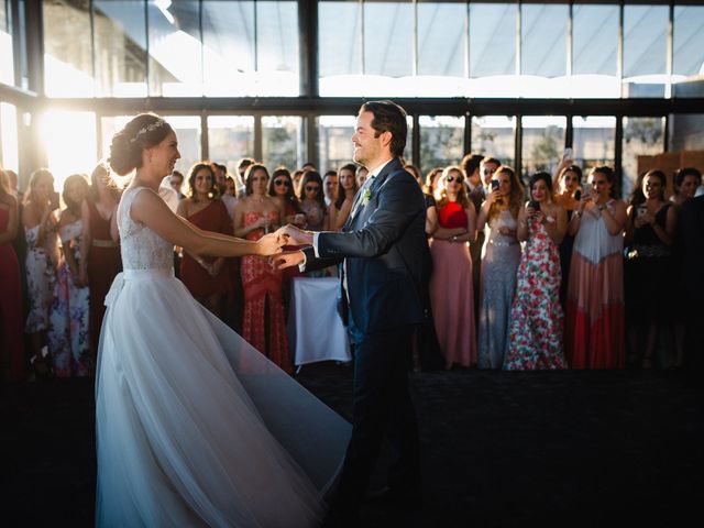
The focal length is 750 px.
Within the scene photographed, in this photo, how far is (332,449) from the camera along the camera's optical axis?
3512 millimetres

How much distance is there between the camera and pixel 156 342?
3080mm

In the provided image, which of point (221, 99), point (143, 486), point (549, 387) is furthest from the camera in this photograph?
point (221, 99)

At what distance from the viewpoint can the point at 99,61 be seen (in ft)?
37.1

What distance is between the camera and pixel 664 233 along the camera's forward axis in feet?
22.4

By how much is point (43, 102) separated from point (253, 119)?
3153mm

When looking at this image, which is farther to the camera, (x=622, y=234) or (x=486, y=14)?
(x=486, y=14)

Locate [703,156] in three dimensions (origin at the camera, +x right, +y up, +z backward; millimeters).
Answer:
(5098, 1556, -10891)

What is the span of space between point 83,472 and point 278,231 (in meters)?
1.90

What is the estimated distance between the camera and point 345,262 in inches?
135

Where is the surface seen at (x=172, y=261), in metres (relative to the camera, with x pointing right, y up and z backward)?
(-0.81, 0.01, -3.39)

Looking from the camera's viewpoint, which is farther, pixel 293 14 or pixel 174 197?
pixel 293 14

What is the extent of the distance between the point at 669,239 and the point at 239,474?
515cm

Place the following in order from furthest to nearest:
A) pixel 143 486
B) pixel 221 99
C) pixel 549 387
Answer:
pixel 221 99, pixel 549 387, pixel 143 486

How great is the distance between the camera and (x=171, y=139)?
3273 mm

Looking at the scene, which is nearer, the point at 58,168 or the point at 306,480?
the point at 306,480

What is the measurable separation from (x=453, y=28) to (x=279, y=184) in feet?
19.3

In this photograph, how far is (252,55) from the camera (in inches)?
449

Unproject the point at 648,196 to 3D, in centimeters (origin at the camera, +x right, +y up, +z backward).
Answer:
(277, 63, -702)

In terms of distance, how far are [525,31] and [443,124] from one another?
199 cm

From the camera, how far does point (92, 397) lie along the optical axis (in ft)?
19.3

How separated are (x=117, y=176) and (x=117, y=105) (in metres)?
8.26

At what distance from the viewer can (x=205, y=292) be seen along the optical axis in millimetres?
6746
